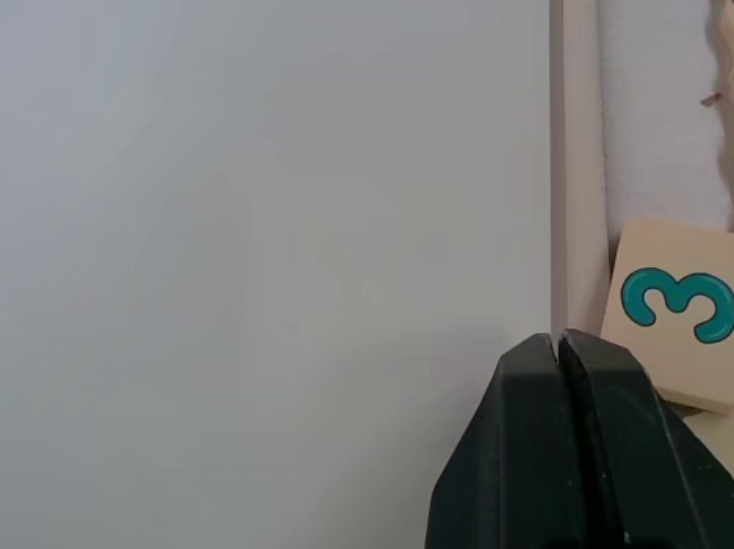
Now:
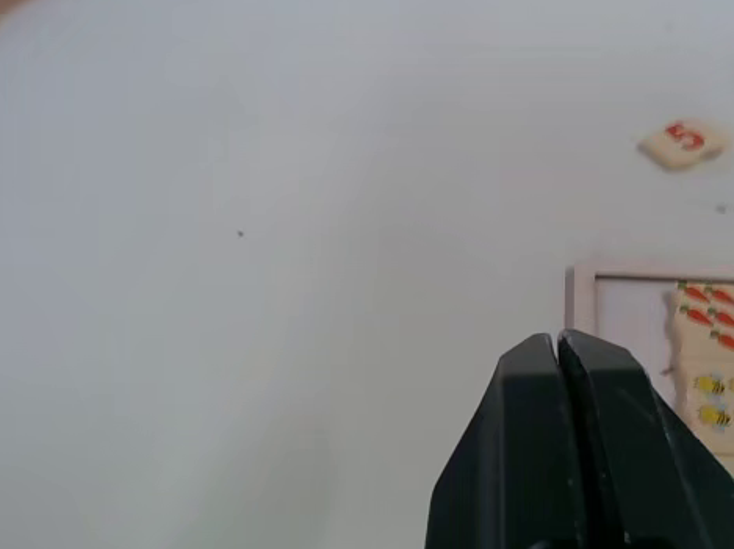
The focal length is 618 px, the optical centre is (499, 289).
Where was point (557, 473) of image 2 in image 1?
on the gripper
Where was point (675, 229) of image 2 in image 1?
out of view
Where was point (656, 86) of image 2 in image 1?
out of view
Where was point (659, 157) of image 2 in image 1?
out of view
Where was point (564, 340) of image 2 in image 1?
on the gripper
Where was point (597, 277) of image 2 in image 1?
out of view
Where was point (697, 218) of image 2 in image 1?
out of view
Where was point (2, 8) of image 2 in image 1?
out of view
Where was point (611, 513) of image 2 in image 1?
on the gripper
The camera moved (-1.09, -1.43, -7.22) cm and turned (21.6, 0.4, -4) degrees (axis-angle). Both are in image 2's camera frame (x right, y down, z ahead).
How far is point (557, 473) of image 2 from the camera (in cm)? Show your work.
In image 1: it moves with the camera, so can't triangulate
Depth by eye ≈ 6.3 cm
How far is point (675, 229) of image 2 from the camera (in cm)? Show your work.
In image 1: out of view, so can't triangulate
Depth by eye ≈ 26.3 cm
